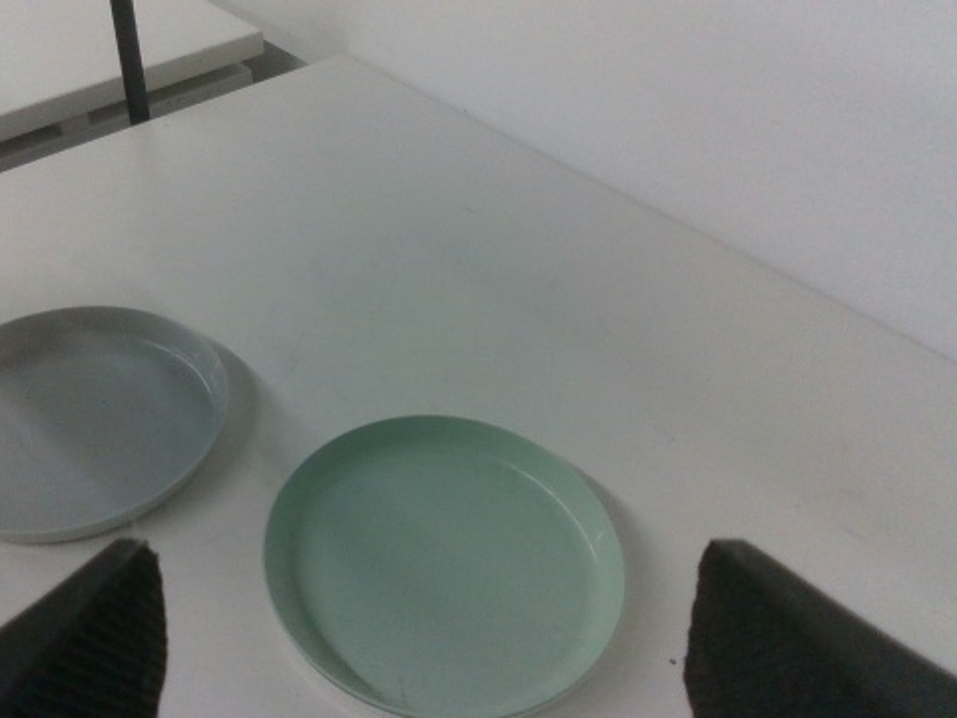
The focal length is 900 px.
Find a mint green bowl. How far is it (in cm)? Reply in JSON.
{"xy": [447, 571], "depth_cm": 46.1}
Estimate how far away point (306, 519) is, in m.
0.482
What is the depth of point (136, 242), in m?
0.676
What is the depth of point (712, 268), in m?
0.666
